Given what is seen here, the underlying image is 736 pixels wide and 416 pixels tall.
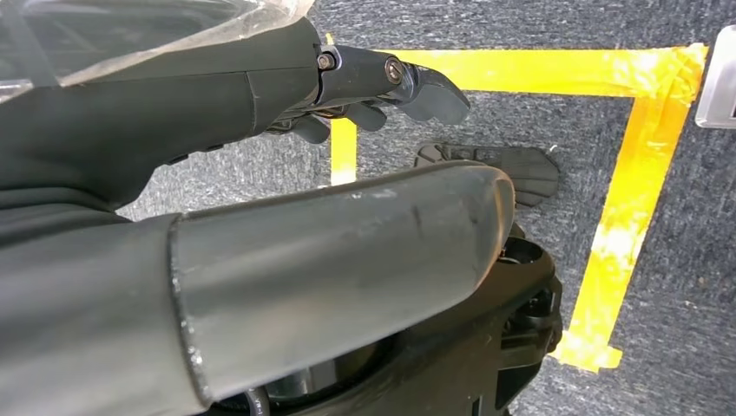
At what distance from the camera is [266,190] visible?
0.861 metres
